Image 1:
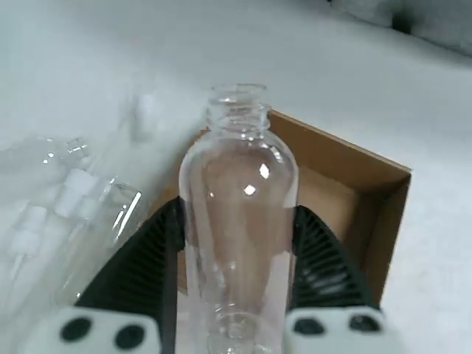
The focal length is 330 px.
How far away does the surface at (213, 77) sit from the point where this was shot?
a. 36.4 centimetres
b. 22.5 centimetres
a

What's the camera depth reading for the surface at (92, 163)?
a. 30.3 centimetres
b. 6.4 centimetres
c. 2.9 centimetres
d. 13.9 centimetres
a

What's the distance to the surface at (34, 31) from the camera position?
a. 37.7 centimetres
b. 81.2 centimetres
a

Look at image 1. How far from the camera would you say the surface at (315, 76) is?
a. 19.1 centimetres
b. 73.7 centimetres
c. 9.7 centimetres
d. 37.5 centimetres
d

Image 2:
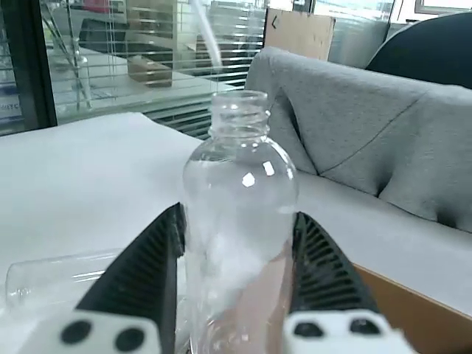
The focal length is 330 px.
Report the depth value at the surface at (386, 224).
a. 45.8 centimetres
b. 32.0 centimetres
a

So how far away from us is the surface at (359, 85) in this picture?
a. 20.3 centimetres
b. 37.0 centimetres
b

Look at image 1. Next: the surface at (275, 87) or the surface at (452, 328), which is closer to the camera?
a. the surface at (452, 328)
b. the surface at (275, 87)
a

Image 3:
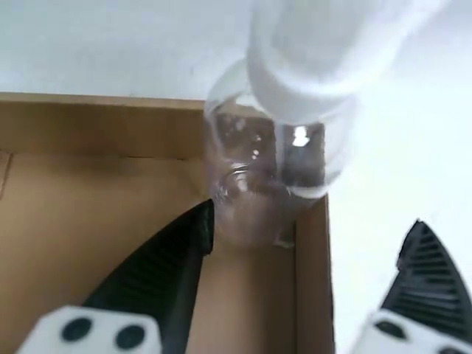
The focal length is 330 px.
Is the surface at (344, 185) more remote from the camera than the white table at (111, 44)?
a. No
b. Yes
a

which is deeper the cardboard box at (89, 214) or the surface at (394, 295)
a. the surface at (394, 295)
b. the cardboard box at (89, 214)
b

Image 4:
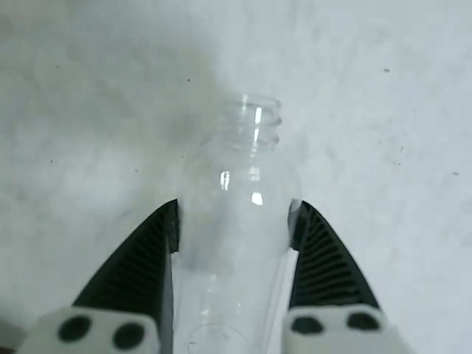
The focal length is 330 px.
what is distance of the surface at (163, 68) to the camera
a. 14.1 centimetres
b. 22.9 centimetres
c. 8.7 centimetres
a

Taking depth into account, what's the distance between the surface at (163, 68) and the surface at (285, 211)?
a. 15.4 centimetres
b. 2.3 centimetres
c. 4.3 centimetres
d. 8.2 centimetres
d

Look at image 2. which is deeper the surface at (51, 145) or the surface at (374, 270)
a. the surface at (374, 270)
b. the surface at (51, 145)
b

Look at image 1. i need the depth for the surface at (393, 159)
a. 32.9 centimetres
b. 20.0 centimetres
a

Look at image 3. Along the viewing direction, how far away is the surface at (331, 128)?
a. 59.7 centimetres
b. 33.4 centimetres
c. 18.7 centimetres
c

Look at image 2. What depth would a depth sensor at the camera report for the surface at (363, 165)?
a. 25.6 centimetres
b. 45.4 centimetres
b

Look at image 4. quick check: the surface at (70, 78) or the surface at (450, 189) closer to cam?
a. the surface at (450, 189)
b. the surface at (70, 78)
b

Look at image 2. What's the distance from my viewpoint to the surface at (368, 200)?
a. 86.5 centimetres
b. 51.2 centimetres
b

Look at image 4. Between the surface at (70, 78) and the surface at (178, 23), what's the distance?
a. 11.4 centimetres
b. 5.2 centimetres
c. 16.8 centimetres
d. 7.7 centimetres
b

